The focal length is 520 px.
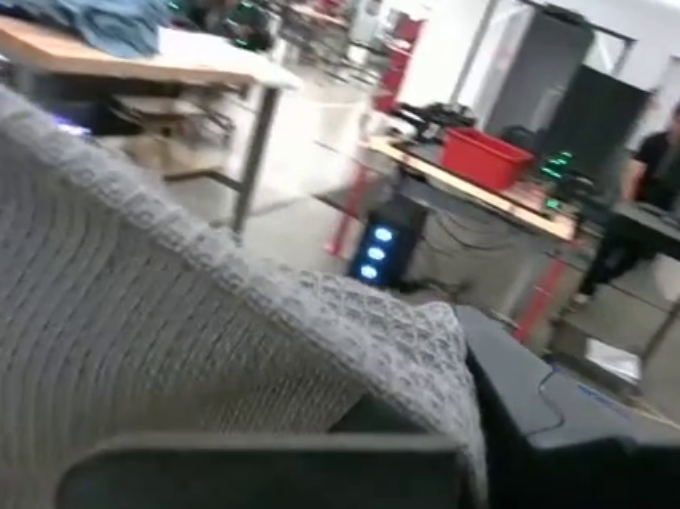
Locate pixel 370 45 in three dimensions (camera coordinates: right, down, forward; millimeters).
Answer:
(304, -2008, 4891)

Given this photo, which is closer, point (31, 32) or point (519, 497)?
point (519, 497)

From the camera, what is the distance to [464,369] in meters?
0.078

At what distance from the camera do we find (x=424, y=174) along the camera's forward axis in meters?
2.958

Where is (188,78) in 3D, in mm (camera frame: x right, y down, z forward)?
(-505, -598, 1799)

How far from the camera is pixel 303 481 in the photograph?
34 mm

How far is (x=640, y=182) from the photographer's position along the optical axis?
123.40 inches

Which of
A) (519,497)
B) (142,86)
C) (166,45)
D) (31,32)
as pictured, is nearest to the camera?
(519,497)

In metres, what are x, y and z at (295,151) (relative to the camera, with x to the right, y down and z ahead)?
(-0.387, -0.937, 4.750)

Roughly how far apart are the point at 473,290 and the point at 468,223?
525 mm

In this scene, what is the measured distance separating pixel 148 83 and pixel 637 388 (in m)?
3.029

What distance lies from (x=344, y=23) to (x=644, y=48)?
269.8 cm

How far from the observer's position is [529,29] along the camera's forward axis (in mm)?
3362

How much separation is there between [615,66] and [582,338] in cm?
171.5

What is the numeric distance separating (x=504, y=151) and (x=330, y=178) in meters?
1.832

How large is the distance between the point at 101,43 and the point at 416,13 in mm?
3683

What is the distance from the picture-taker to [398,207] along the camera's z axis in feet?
9.800

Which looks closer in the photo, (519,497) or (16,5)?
(519,497)

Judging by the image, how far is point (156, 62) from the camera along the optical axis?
5.578ft

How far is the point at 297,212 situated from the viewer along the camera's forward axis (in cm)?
365.6

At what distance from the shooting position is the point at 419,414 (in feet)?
0.203

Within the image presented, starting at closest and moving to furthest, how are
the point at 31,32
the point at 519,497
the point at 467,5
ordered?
1. the point at 519,497
2. the point at 31,32
3. the point at 467,5

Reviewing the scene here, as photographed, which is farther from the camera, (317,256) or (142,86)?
(317,256)
